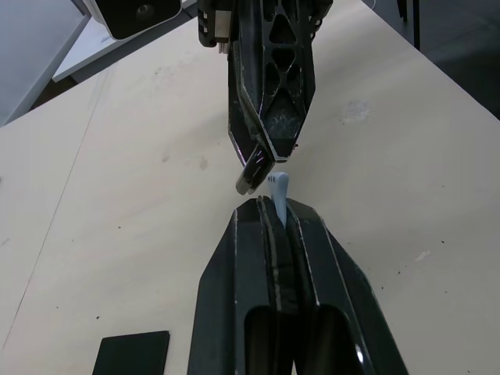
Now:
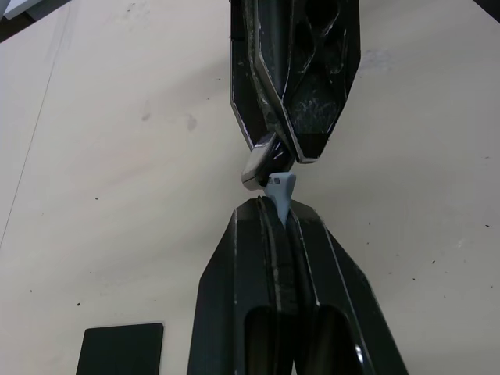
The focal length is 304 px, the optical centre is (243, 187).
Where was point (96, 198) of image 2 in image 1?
[119, 227]
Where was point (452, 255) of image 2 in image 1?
[413, 265]
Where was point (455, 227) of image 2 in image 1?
[415, 242]
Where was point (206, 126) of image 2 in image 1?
[215, 165]
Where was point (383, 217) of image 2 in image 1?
[356, 235]
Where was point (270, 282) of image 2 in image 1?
on the gripper
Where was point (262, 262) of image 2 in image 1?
on the gripper
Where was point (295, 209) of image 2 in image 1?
on the gripper
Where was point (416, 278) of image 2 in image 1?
[383, 284]
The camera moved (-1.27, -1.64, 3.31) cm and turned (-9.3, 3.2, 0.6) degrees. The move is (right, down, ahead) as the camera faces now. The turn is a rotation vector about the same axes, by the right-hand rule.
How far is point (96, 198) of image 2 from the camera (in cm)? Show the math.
Same point in image 1: (119, 227)
Lens distortion: small
Corrected for the turn = (119, 227) rotated by (9.3, -3.2, -0.6) degrees = (100, 179)
Parallax in y = 179 - 198 = -19 px
Pixels from centre = 179 - 187 = -8 px
Depth = (focal length · move down - pixels from centre · move ahead) / parallax = (304 · (-1.64) - (-8) · 3.31) / (-19) = (-498.56 - (-26.48)) / (-19) = -472.08 / (-19) = 24.8 cm
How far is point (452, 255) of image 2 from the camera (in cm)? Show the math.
Same point in image 1: (413, 265)
Lens distortion: too large to triangulate
Depth ≈ 12.9 cm
